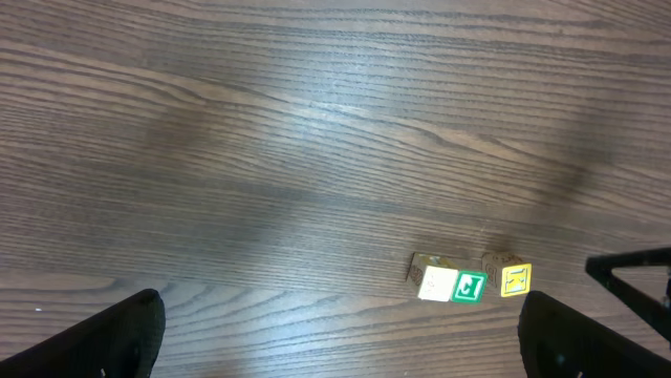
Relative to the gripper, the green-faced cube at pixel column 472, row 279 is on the right.
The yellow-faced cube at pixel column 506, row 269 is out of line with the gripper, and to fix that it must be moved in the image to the left.
